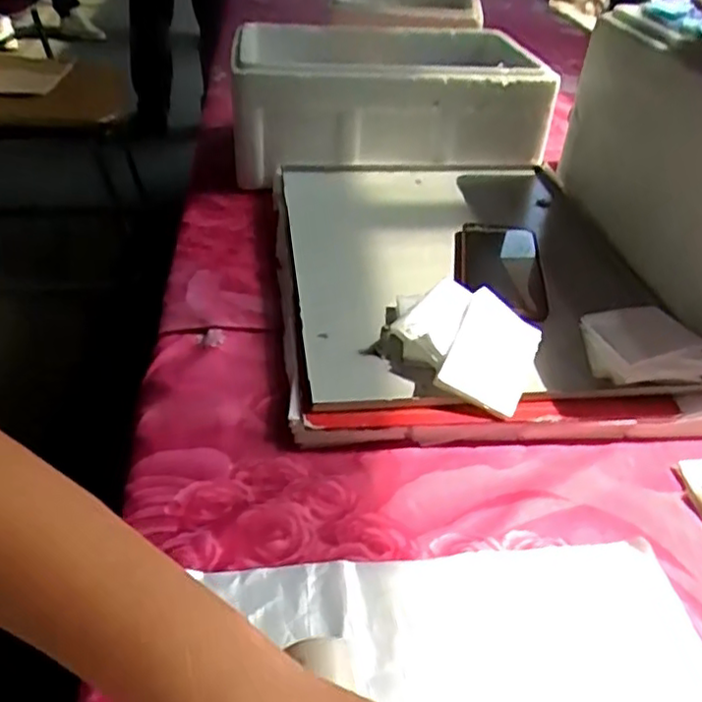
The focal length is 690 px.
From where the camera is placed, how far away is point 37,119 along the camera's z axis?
4.899 feet

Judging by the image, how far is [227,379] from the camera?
0.584 metres

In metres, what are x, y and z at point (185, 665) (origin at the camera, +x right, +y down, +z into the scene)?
(-0.059, 0.111, 0.243)

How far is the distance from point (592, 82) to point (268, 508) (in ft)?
1.964

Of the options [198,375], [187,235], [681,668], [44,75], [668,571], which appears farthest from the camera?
[44,75]

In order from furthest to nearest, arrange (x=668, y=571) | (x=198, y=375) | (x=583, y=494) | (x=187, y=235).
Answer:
(x=187, y=235) → (x=198, y=375) → (x=583, y=494) → (x=668, y=571)

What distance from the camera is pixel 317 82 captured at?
75.0cm

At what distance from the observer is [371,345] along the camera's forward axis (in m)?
0.572

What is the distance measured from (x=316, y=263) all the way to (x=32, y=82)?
1.010 metres

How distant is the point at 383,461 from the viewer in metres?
0.512

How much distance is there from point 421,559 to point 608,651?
0.396 feet

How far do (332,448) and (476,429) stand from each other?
0.363 ft

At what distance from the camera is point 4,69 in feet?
4.826

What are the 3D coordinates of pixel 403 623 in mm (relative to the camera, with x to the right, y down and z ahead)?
(32, 164, 411)

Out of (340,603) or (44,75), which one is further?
(44,75)

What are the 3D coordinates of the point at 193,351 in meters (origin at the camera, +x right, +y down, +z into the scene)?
(-0.142, 0.000, 0.616)

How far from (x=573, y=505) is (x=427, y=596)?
0.440 feet

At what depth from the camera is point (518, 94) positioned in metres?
0.802

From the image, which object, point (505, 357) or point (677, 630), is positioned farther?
point (505, 357)

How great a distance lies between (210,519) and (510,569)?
200mm

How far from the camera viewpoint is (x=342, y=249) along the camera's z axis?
2.626ft

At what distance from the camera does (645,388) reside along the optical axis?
0.536m
